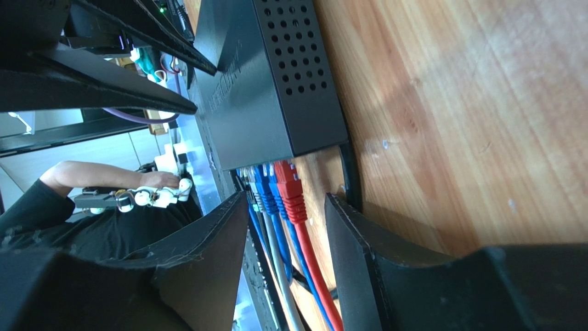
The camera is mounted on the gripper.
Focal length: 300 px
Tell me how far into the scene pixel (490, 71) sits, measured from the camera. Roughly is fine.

Close to 0.07 meters.

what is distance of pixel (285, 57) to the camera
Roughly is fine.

It's roughly 0.11 meters from the lens.

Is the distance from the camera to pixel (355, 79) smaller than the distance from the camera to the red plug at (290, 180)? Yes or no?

yes

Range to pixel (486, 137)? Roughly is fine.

That's 0.07 meters.

